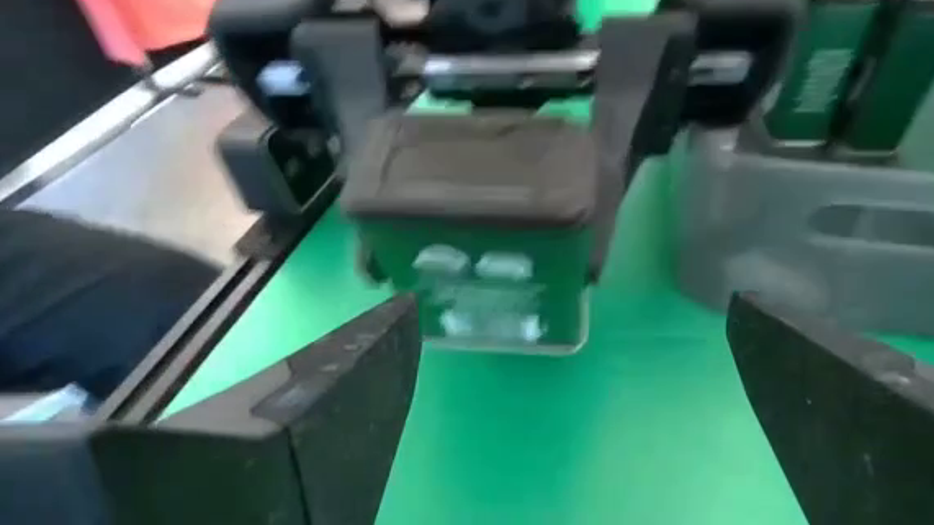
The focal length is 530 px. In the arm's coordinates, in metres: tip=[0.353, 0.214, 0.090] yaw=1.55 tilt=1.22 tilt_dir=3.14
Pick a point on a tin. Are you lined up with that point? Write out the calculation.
Tin: at (475, 264)
Spot straight below the gripper: (569, 506)
Error right in the picture ≈ -0.021 m
Error up in the picture ≈ 0.018 m
Picture right, in the arm's axes = (cos(yaw), sin(yaw)) = (cos(1.55), sin(1.55)) = (0.021, 1.000)
Picture up, in the arm's axes = (-sin(yaw), cos(yaw)) = (-1.000, 0.021)
Move = error right × picture right + error up × picture up = -0.021 × (0.021, 1.000) + 0.018 × (-1.000, 0.021) = (-0.018, -0.021) m
Goal = tip + move = (0.353, 0.214) + (-0.018, -0.021) = (0.335, 0.193) m
Length of the move = √((-0.018)² + (-0.021)²) = 0.028 m
Lined up (within 0.02 m)? 0.028 ≥ 0.02, so no
